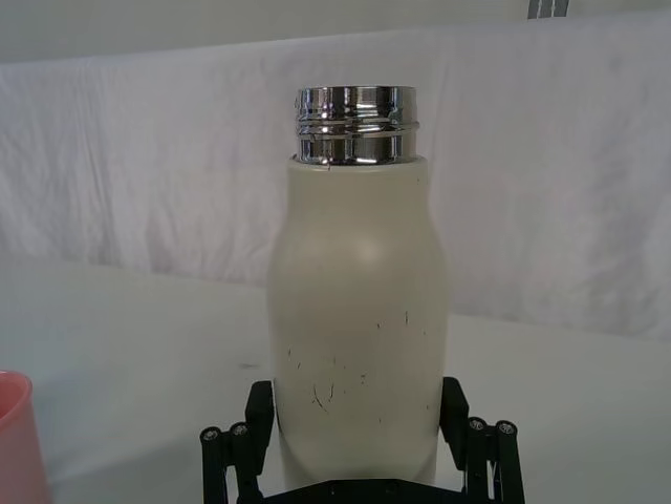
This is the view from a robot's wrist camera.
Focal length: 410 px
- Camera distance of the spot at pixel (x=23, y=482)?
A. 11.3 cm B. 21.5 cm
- B.
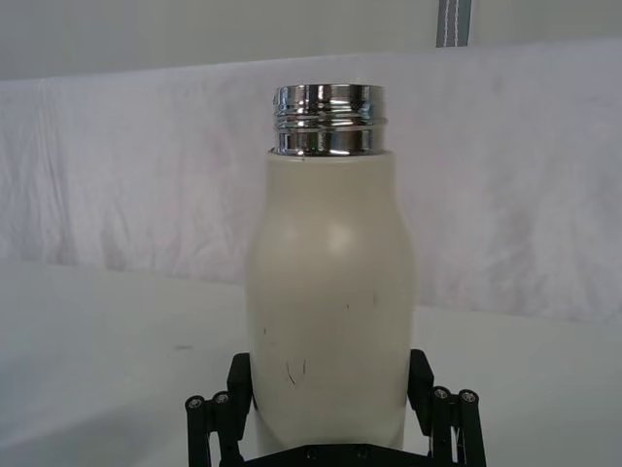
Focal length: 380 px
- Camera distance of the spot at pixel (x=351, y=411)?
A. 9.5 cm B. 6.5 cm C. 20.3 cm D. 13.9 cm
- D.
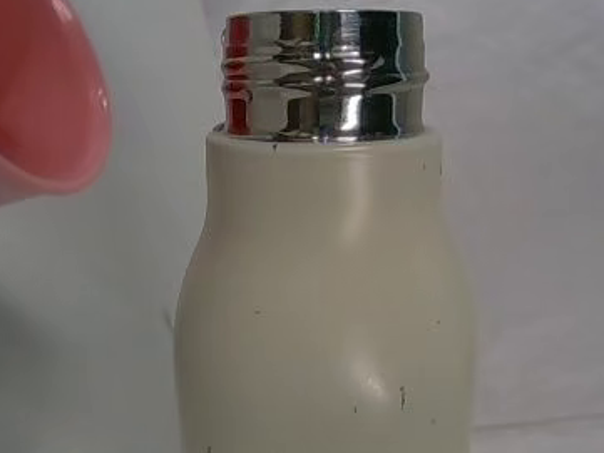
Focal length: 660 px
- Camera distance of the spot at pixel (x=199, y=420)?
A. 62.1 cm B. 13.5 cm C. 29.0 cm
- B.
